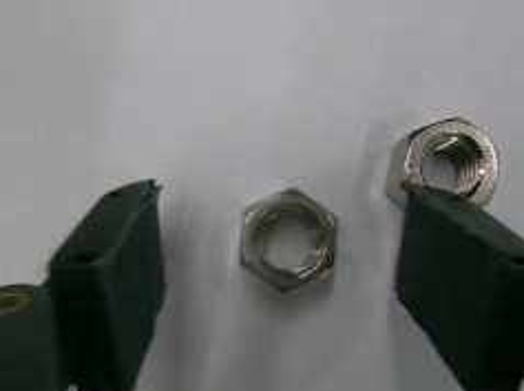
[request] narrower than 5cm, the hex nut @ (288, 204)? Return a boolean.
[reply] true
